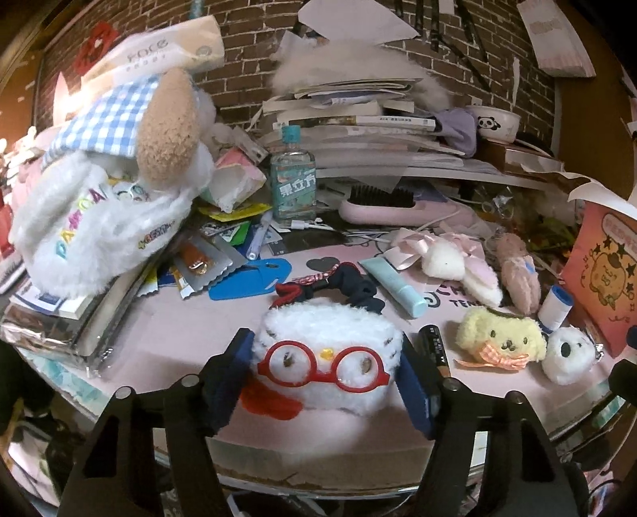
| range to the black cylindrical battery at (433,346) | 12.5 centimetres. |
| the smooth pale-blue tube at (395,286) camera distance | 17.4 centimetres. |
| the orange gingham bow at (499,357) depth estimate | 11.3 centimetres. |
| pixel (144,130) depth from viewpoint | 11.2 centimetres. |
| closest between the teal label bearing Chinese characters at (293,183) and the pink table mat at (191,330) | The pink table mat. |
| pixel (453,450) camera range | 4.4 centimetres. |
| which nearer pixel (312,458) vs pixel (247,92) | Pixel (312,458). |
